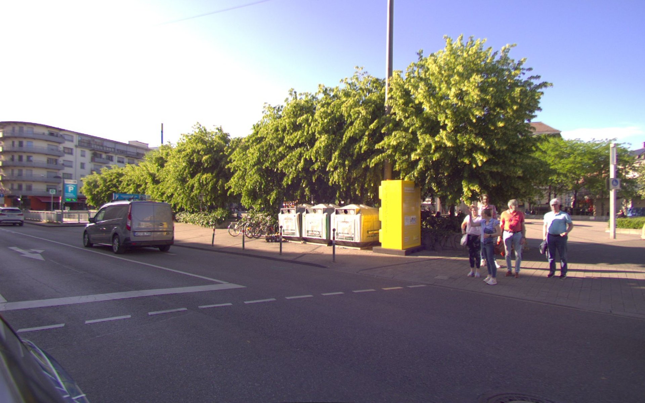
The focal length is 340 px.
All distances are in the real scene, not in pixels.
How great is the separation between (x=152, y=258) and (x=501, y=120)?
451 inches

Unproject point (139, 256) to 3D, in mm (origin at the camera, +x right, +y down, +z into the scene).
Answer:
(-5776, 1764, 10858)

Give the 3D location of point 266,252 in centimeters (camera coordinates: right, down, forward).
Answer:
(-185, 184, 1210)

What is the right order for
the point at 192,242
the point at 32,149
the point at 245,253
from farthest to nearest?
1. the point at 32,149
2. the point at 192,242
3. the point at 245,253

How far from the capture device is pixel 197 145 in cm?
2618

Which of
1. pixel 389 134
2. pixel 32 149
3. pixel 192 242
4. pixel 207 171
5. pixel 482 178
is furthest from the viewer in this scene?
pixel 32 149

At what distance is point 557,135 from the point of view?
11172 mm

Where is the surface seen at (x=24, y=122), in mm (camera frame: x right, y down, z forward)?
(-58415, -15053, 66737)

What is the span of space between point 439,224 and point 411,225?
4.82 feet

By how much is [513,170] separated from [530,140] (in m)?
1.18

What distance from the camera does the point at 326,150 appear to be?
45.3 feet

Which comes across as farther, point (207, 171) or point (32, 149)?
point (32, 149)

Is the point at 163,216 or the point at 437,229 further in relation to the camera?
the point at 437,229

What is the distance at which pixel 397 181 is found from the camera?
541 inches

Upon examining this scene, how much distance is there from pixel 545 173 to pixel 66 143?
9036 cm

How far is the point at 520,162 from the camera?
10.2 meters

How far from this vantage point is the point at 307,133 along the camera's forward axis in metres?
14.9

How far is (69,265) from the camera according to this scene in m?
8.46

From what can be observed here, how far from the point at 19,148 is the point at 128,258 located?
78209 millimetres

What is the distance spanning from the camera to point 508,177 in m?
10.7

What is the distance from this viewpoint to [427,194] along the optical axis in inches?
550

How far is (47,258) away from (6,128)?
3283 inches

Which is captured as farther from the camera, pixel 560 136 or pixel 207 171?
pixel 207 171
